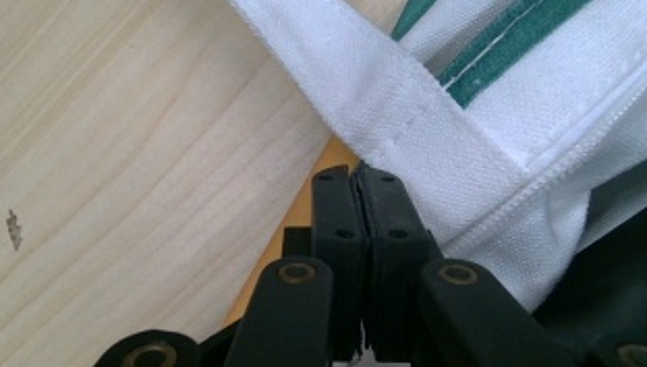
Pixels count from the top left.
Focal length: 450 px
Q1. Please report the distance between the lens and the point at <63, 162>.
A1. Roughly 17.1cm.

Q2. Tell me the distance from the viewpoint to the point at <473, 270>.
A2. It's roughly 7.6cm from the lens.

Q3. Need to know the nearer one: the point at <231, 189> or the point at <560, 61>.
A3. The point at <560, 61> is the nearer one.

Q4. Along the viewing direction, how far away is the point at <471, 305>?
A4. Maybe 6.7cm.

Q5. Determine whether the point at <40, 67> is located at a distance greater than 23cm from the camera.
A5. no

